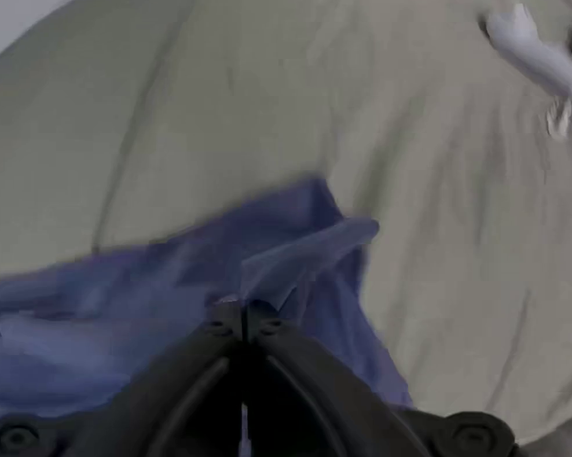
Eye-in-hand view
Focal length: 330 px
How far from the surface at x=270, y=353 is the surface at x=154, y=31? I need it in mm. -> 454 mm
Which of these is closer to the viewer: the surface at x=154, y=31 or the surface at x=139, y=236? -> the surface at x=139, y=236
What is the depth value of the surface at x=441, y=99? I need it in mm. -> 238 mm
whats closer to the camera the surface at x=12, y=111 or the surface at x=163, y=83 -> the surface at x=163, y=83
